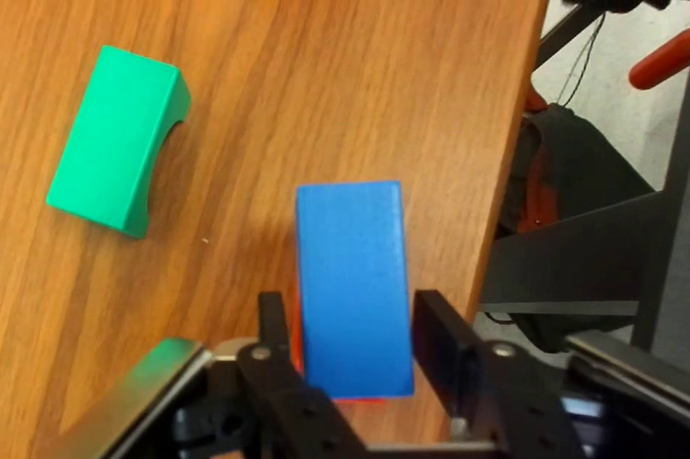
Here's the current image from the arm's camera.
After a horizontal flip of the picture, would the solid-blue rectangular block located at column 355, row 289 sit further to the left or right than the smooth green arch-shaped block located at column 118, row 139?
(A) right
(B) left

B

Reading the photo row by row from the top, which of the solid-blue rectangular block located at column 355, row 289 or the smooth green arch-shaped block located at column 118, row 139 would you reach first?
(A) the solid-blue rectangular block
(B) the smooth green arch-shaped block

B

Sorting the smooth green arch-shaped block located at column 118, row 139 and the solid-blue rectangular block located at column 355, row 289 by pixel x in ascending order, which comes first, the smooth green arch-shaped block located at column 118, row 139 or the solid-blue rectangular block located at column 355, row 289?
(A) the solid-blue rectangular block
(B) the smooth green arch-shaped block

B

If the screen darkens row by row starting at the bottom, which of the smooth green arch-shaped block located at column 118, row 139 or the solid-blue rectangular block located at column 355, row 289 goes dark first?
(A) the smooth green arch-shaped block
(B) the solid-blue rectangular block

B

